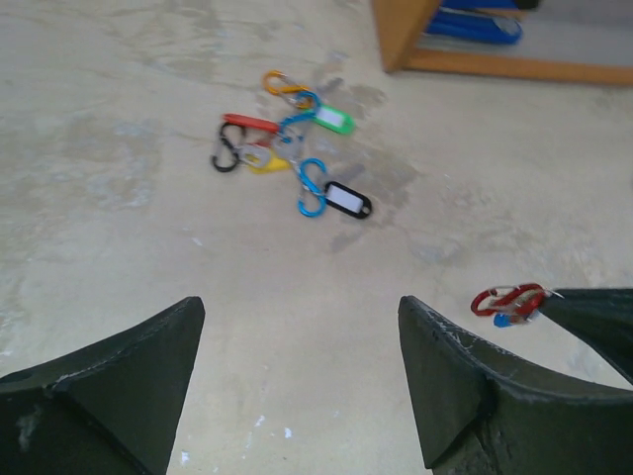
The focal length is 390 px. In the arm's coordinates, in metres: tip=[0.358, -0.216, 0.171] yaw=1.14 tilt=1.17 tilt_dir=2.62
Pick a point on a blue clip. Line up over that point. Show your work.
Blue clip: at (309, 185)
Spot straight below the gripper: (267, 338)
Gap right in the picture ≈ 0.029 m
Gap up in the picture ≈ 0.124 m
Picture right, in the arm's axes = (cos(yaw), sin(yaw)) = (cos(1.14), sin(1.14)) = (0.418, 0.909)
Picture up, in the arm's axes = (-sin(yaw), cos(yaw)) = (-0.909, 0.418)
Move = gap right × picture right + gap up × picture up = 0.029 × (0.418, 0.909) + 0.124 × (-0.909, 0.418) = (-0.101, 0.078) m
Goal = tip + move = (0.358, -0.216) + (-0.101, 0.078) = (0.257, -0.138) m
Length of the move = √((-0.101)² + 0.078²) = 0.128 m
Lined up already (within 0.02 m)? 0.128 ≥ 0.02, so no
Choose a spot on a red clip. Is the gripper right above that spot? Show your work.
Red clip: at (235, 119)
Spot straight below the gripper: (267, 338)
Gap right in the picture ≈ -0.035 m
Gap up in the picture ≈ 0.175 m
Picture right, in the arm's axes = (cos(yaw), sin(yaw)) = (cos(1.14), sin(1.14)) = (0.418, 0.909)
Picture up, in the arm's axes = (-sin(yaw), cos(yaw)) = (-0.909, 0.418)
Move = gap right × picture right + gap up × picture up = -0.035 × (0.418, 0.909) + 0.175 × (-0.909, 0.418) = (-0.174, 0.041) m
Goal = tip + move = (0.358, -0.216) + (-0.174, 0.041) = (0.184, -0.175) m
Length of the move = √((-0.174)² + 0.041²) = 0.179 m
Lined up (within 0.02 m)? 0.179 ≥ 0.02, so no
